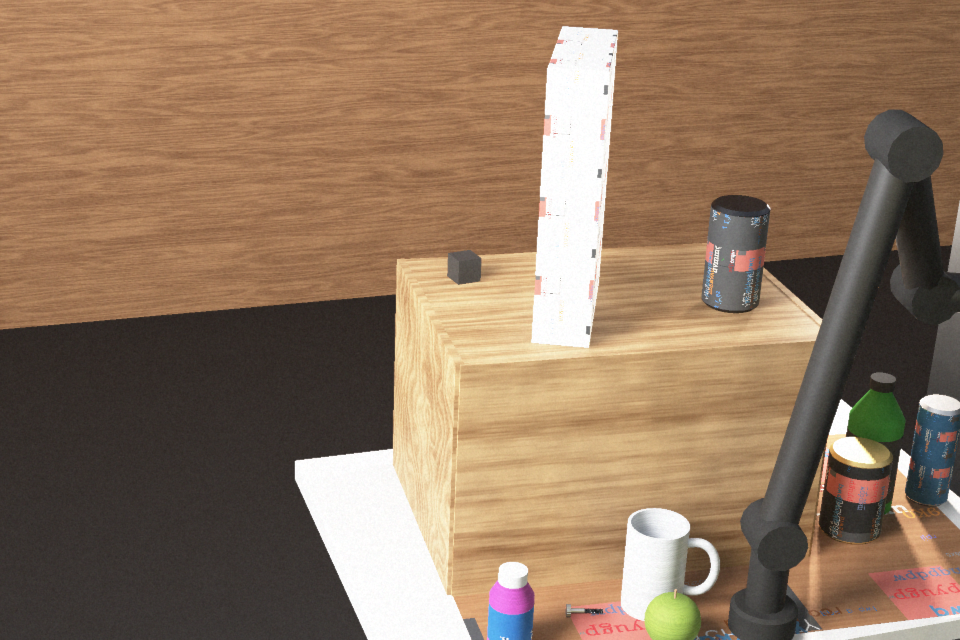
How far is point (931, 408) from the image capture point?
6.258 ft

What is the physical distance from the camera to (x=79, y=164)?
3694mm

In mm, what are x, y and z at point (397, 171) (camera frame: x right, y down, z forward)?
(-209, -377, 3961)

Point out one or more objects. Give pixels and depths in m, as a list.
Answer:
- can (735, 253): 1.741 m

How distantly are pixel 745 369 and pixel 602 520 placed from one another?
23.0 centimetres

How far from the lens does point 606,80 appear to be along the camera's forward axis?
5.095 feet

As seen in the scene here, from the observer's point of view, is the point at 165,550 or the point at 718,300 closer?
the point at 718,300

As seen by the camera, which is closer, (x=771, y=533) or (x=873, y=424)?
(x=771, y=533)

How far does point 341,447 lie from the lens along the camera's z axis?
3305 mm

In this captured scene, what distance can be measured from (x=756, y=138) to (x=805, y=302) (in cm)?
47.4

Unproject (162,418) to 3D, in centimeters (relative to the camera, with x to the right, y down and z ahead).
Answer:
(-69.0, 21.4, 339.4)

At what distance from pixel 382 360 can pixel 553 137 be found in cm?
217.2

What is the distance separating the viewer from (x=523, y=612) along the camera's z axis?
5.253ft

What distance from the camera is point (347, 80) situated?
12.548 ft

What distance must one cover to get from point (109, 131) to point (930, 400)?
7.653ft

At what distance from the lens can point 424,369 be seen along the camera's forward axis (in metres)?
1.769

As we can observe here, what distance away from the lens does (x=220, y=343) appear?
3766mm
